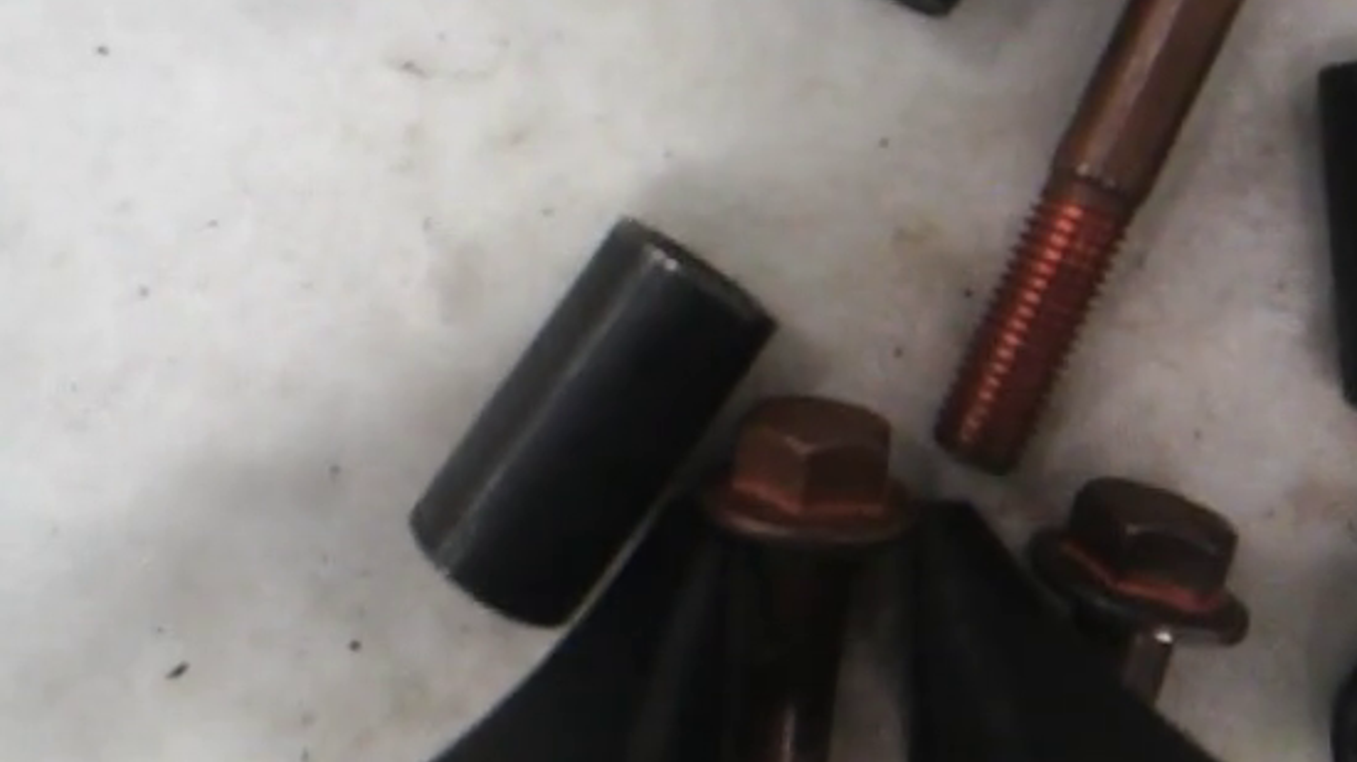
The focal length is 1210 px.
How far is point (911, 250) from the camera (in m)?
0.12
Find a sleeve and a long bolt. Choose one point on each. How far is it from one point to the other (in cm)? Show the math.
Sleeve: at (593, 422), depth ≈ 10.0 cm
Long bolt: at (1160, 102), depth ≈ 10.9 cm
Offset across the image ≈ 5.6 cm
Depth offset = 10.9 − 10.0 = 0.9 cm
Straight-line distance = √(offset across the image² + depth offset²) = √(5.6² + 0.9²) = 5.7 cm
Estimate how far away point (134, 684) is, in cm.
11.4
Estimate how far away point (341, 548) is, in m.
0.11
